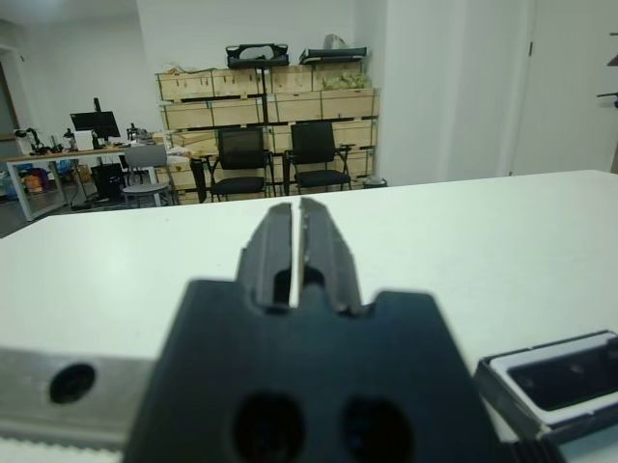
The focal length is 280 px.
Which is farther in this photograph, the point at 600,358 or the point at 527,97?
the point at 527,97

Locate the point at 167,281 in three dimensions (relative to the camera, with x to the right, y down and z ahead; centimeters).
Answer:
(-15.5, 6.0, 35.5)

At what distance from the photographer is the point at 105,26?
3.903 metres

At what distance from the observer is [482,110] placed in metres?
2.508

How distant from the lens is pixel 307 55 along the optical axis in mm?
2692

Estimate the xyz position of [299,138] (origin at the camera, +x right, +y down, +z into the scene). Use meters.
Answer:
(0.075, -0.914, 2.749)

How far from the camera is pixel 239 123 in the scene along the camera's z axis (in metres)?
2.960

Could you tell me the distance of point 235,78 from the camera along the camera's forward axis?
2855 mm

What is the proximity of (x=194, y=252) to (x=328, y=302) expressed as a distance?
1.285 ft

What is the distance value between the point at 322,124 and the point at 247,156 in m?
0.788

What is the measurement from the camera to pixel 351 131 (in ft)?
9.473

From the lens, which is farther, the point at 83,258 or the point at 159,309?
the point at 83,258

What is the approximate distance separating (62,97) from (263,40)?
337.8 cm

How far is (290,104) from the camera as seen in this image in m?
2.922

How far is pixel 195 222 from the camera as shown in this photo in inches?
21.44

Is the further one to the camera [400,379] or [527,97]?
[527,97]

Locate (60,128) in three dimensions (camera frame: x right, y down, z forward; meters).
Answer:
(-3.485, -1.571, 4.241)

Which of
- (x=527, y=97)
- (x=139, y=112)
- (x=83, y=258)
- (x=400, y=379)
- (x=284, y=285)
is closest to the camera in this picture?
(x=400, y=379)

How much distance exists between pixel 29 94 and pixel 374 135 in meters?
5.003

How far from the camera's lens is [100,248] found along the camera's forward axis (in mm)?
462

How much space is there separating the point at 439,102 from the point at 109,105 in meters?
4.328

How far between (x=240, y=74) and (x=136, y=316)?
306.9 cm

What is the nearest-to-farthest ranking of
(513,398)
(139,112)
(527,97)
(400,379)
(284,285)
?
(400,379) < (284,285) < (513,398) < (527,97) < (139,112)
